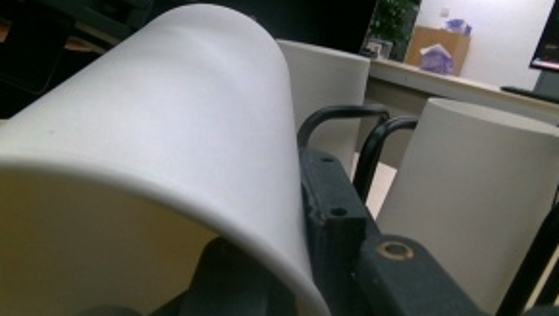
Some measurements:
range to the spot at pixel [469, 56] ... 9.5 feet
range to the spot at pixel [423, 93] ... 5.3 feet
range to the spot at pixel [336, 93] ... 0.7 feet
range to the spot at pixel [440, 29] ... 9.5 feet
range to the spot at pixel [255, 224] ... 0.2 feet
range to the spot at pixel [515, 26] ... 8.9 feet
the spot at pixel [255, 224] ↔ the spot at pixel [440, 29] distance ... 10.3 feet
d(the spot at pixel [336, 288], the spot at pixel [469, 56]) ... 10.4 feet
